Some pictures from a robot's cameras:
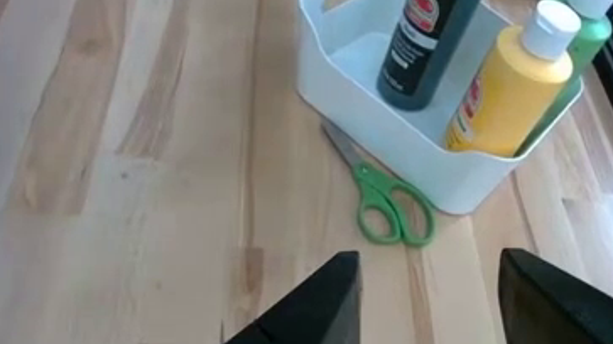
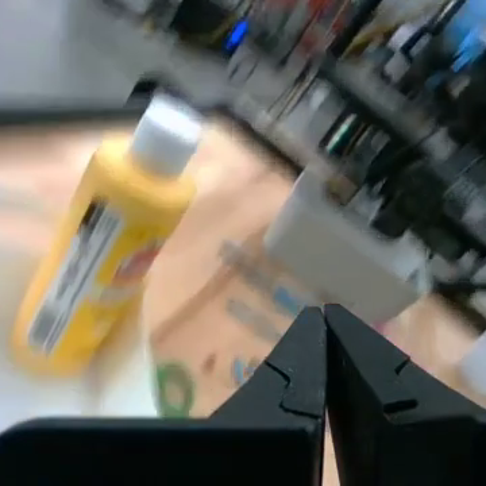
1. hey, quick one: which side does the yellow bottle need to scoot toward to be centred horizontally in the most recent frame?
right
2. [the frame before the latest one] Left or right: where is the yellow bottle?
right
